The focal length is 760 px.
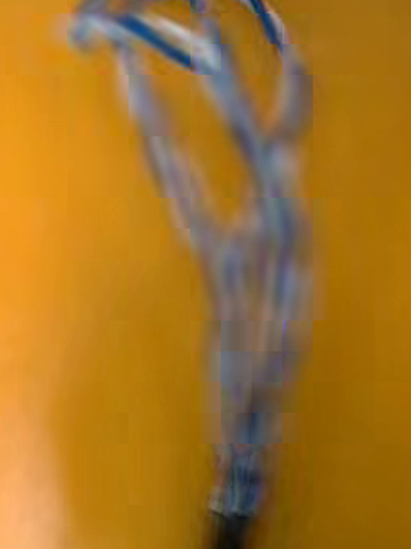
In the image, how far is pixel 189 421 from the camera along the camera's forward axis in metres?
0.094

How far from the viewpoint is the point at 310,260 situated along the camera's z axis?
88 mm

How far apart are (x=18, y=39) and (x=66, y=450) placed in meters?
0.050

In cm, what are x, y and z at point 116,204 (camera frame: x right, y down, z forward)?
(-1.0, -0.8, 9.1)

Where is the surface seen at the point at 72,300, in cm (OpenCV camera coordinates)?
(-1.6, 0.3, 9.4)

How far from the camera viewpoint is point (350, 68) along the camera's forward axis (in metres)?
0.083

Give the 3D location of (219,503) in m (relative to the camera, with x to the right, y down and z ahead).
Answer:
(0.002, 0.029, 0.095)

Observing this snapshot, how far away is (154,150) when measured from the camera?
0.089 meters

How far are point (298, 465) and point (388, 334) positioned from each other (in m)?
0.020

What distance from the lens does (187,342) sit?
3.63 inches

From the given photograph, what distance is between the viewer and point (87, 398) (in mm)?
96

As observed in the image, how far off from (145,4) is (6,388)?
49 millimetres

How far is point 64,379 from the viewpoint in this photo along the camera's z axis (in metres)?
0.096

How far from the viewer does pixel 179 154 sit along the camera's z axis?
0.088 m

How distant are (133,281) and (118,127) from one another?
1.8 centimetres

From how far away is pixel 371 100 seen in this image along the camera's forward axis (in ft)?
0.273

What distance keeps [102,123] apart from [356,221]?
0.102ft

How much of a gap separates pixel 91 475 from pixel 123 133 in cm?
4.3
